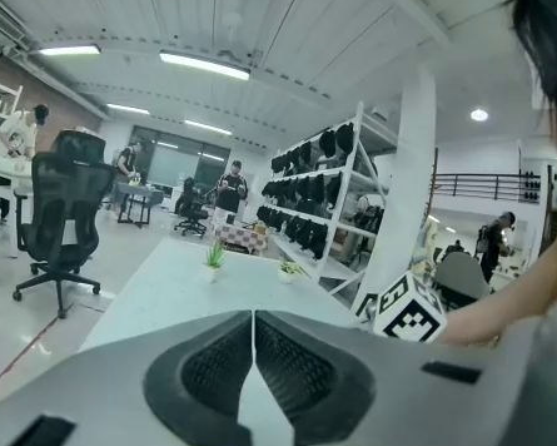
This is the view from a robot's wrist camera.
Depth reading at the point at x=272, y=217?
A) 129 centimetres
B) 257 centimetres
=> B
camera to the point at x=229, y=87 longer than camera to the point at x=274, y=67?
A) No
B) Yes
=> B
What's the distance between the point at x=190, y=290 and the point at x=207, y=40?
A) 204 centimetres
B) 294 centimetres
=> B
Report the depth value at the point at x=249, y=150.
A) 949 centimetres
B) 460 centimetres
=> B
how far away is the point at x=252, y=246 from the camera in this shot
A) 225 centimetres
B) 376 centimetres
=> A
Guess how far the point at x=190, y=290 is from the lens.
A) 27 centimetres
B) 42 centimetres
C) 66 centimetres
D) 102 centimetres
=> B
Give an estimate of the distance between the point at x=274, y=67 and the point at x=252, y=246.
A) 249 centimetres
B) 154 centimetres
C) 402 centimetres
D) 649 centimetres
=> A
